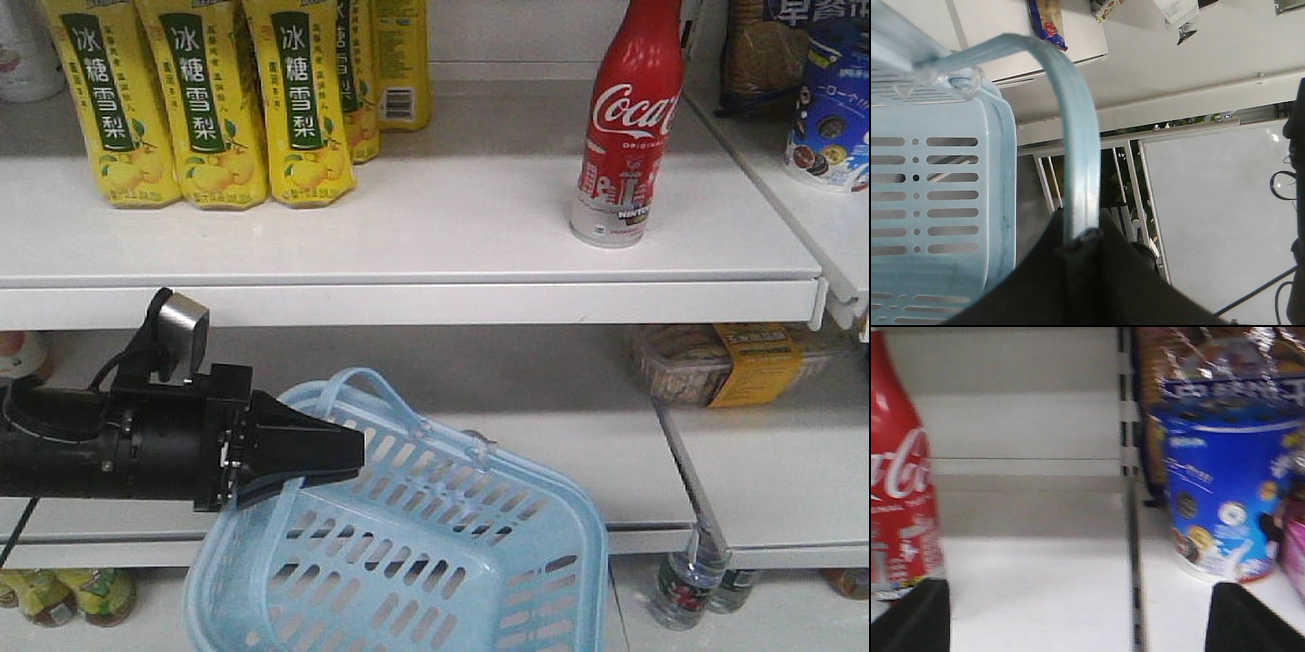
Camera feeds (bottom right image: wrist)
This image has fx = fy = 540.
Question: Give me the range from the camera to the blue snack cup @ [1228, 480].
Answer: 32.7 centimetres.

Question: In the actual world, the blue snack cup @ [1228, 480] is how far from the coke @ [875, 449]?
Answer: 20.1 centimetres.

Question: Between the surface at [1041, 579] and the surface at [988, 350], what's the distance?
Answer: 29.8 centimetres.

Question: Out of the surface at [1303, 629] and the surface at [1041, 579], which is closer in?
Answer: The surface at [1303, 629].

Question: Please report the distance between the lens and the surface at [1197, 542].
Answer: 35.4 centimetres.

